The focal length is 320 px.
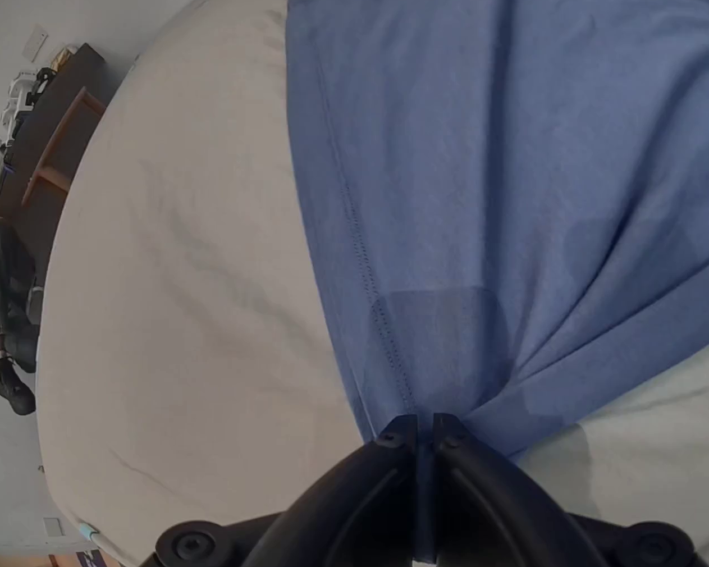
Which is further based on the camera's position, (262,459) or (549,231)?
(262,459)

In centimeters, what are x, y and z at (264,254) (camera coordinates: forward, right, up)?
(16.3, -4.7, 1.5)

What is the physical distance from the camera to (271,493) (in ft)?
0.415

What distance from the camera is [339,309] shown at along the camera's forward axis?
136mm

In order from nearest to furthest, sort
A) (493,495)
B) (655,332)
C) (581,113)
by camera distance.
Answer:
(493,495) < (655,332) < (581,113)

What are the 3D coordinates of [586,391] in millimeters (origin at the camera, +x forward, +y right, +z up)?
(91, 83, -41)

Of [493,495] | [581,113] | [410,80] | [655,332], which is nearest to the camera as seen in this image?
[493,495]

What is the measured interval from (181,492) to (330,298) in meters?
0.156

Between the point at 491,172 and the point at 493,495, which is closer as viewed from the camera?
the point at 493,495

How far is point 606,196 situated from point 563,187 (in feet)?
0.064

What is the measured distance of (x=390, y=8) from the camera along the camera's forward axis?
186 millimetres

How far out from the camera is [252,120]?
212 millimetres

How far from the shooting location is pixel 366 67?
17.5cm

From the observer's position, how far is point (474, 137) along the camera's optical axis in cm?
12.8

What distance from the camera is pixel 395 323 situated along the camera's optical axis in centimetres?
12.6

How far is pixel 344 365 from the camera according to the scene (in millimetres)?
128

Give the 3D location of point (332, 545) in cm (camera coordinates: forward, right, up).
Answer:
(5.0, -0.8, -5.1)

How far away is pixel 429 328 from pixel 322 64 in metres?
0.198

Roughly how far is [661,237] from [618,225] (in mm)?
20

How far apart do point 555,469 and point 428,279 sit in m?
0.096

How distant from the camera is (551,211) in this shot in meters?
0.111

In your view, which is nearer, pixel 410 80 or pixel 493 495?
pixel 493 495

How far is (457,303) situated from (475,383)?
1.24 inches
